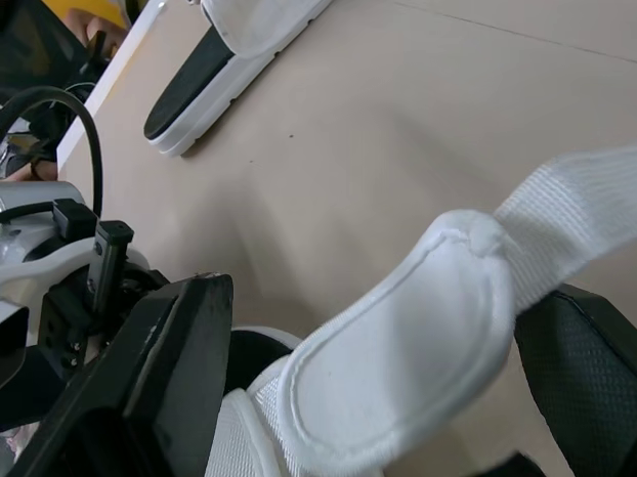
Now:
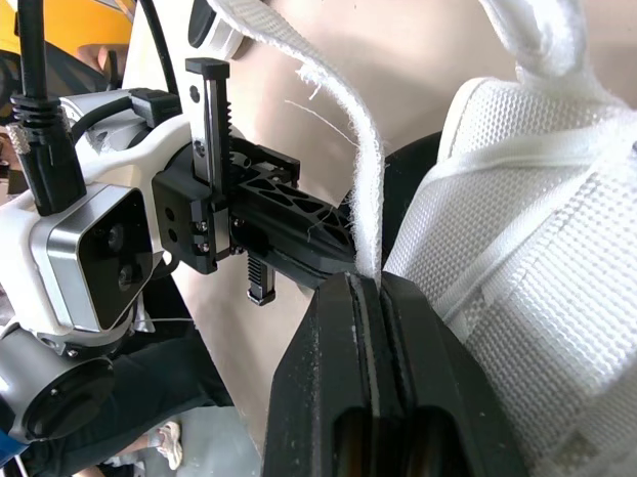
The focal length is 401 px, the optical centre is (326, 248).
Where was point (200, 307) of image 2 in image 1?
hidden
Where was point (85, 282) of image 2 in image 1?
out of view
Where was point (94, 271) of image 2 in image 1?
out of view
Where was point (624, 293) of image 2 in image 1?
out of view
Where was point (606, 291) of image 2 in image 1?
out of view
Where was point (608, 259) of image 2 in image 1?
out of view
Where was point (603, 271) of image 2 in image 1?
out of view
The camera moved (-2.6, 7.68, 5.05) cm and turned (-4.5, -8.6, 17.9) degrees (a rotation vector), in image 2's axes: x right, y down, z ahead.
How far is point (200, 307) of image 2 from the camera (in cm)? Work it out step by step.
Same point in image 1: hidden, so can't triangulate
Depth by eye ~ 33.1 cm
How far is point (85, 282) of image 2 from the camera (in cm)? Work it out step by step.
Same point in image 1: out of view, so can't triangulate
Depth by eye ~ 12.1 cm
